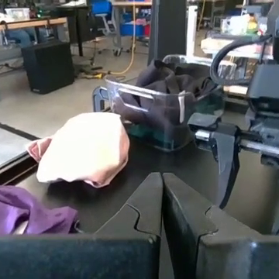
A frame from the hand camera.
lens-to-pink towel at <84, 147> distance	14.1 inches
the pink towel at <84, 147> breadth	5.4 inches
